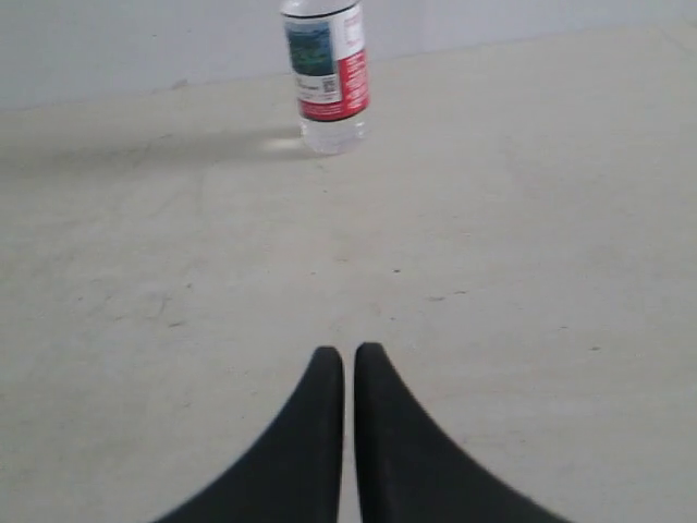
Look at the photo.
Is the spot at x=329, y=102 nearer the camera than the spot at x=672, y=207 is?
no
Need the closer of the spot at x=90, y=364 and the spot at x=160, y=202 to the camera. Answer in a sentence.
Of the two, the spot at x=90, y=364 and the spot at x=160, y=202, the one nearest the camera is the spot at x=90, y=364.
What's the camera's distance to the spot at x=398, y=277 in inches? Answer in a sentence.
The estimated depth of the spot at x=398, y=277 from the camera is 14 inches.
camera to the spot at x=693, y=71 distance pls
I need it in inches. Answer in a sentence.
The distance between the lens and the spot at x=693, y=71 is 21 inches.
